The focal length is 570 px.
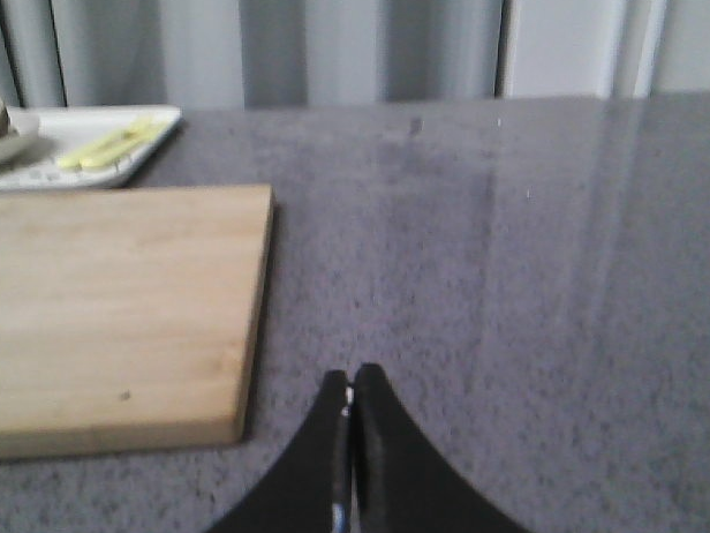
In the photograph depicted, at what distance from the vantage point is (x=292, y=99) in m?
0.756

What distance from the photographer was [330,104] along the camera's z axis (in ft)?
2.476

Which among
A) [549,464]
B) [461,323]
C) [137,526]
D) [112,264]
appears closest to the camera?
[137,526]

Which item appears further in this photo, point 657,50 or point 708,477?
point 657,50

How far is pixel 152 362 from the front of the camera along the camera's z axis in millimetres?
226

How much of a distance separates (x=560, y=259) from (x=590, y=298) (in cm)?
4.4

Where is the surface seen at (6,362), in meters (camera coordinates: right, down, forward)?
(-0.139, 0.038, 0.227)

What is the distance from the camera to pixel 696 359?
249 millimetres

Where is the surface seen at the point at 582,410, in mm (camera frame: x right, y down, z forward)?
(88, 55, 223)

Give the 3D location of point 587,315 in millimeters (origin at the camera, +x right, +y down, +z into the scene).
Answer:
(113, 24, 280)

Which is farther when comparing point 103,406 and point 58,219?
point 58,219

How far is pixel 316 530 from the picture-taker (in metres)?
0.063

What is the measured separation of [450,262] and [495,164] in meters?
0.196

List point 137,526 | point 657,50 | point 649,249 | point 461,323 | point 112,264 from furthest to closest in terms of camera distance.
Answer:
point 657,50
point 649,249
point 112,264
point 461,323
point 137,526

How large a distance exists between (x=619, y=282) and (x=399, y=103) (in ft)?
1.598

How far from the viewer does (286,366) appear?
9.78 inches

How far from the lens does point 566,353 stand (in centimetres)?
25.5

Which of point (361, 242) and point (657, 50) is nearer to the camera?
point (361, 242)

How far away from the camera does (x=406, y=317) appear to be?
281 millimetres

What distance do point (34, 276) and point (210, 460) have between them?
0.158m

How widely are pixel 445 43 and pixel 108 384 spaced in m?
0.638

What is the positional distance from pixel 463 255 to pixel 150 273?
177 millimetres

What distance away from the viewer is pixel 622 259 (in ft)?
1.089
